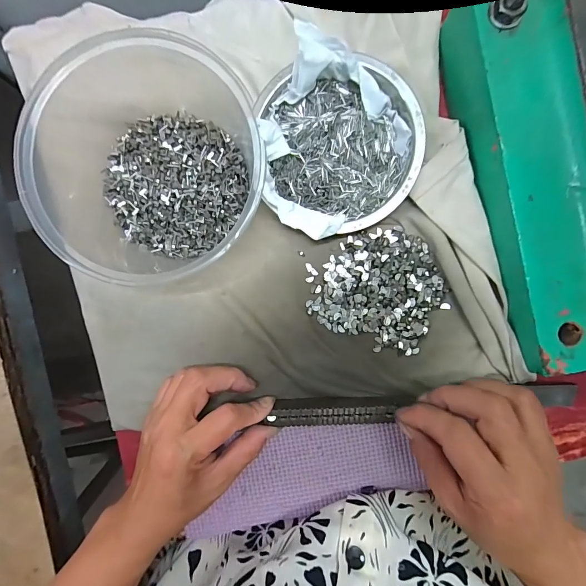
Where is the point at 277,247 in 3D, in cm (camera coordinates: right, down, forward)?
(-1.2, -3.5, 26.1)

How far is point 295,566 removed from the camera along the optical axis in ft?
0.711

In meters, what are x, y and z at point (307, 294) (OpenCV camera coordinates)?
(0.011, 0.001, 0.260)

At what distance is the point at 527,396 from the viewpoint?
0.629 ft

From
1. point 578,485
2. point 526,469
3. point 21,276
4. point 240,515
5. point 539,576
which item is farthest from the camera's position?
point 578,485

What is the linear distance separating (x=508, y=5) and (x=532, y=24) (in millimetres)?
19

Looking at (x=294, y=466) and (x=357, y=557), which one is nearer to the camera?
(x=357, y=557)

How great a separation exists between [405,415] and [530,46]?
239 mm

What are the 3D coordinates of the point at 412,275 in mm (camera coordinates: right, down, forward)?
(88, -13, 249)

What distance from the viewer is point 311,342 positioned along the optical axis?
26.0cm

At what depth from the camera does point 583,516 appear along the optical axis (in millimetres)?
1012

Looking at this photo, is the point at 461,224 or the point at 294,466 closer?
the point at 461,224

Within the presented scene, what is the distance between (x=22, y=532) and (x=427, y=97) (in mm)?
430

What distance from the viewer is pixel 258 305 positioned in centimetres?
26.2

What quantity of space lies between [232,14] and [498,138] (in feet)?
0.728

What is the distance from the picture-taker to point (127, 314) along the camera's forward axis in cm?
27.1

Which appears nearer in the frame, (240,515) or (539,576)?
(539,576)

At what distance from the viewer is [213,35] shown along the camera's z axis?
0.265 m

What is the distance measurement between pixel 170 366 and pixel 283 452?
113 mm

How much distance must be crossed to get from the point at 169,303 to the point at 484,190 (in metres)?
0.246

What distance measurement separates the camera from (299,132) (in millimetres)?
252

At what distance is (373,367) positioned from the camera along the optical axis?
258mm

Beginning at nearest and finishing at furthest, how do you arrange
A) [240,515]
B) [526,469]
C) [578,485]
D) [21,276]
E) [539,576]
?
[526,469] < [539,576] < [240,515] < [21,276] < [578,485]
